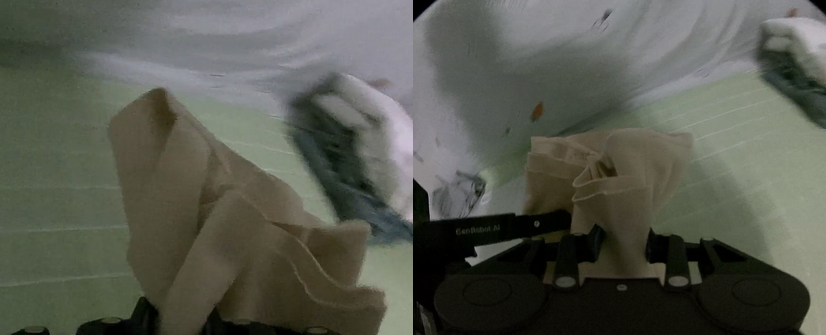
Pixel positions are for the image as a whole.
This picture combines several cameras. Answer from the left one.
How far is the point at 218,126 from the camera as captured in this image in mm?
469

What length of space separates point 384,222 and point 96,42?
0.509 m

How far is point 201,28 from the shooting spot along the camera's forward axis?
0.434 meters

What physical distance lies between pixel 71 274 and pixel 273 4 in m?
0.418

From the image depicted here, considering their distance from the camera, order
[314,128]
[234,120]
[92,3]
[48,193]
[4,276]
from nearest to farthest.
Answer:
[4,276], [48,193], [92,3], [234,120], [314,128]

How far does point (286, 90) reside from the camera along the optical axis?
642mm

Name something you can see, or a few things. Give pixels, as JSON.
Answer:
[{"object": "beige cloth", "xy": [225, 220]}]

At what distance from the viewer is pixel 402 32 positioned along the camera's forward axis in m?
0.601

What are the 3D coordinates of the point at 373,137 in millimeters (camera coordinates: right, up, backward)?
(287, 57, -551)

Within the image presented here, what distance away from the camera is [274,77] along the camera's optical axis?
596 mm

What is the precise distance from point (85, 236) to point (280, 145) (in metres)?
0.374

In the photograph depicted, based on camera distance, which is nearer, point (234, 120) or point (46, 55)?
point (46, 55)

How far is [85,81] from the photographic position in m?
0.379

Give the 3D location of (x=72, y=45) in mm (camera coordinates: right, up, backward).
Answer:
(-157, 150, -378)

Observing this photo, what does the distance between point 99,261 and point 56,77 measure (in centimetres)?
22.7

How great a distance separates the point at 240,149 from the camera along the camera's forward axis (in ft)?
1.507

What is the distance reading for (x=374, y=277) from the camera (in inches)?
17.11

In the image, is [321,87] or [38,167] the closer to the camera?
[38,167]
